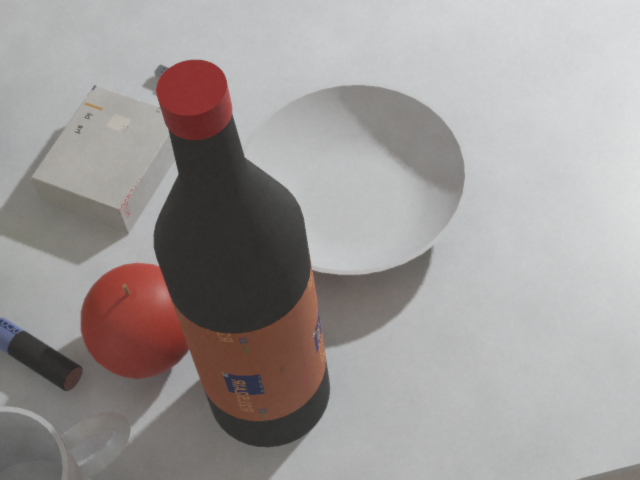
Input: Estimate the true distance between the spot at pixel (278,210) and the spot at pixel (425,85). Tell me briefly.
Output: Around 32.8 centimeters.
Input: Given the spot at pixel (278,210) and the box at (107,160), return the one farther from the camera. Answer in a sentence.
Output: The box at (107,160) is more distant.
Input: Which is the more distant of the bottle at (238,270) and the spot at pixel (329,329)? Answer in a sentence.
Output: The spot at pixel (329,329) is more distant.
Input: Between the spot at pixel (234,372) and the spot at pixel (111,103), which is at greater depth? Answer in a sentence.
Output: The spot at pixel (111,103) is deeper.
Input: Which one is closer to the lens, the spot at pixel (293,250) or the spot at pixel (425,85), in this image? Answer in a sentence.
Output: The spot at pixel (293,250) is in front.
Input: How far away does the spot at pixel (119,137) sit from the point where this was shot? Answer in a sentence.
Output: It's about 85.5 centimeters away.
